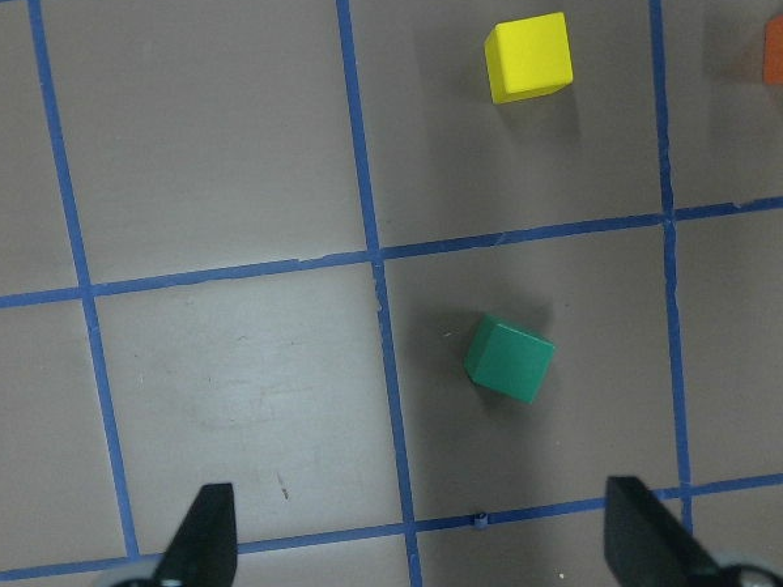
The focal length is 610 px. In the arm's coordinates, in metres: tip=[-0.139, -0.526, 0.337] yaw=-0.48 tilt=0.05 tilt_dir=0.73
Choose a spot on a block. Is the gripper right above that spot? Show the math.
Block: at (528, 54)
Going straight down, the gripper lands at: (380, 316)
Error right in the picture ≈ 0.107 m
Error up in the picture ≈ 0.193 m
Picture right, in the arm's axes = (cos(yaw), sin(yaw)) = (cos(-0.48), sin(-0.48)) = (0.887, -0.462)
Picture up, in the arm's axes = (-sin(yaw), cos(yaw)) = (0.462, 0.887)
Move = error right × picture right + error up × picture up = 0.107 × (0.887, -0.462) + 0.193 × (0.462, 0.887) = (0.184, 0.122) m
Target = tip + move = (-0.139, -0.526) + (0.184, 0.122) = (0.045, -0.404) m
Distance to move = √(0.184² + 0.122²) = 0.221 m
Lined up (within 0.02 m)? 0.221 ≥ 0.02, so no
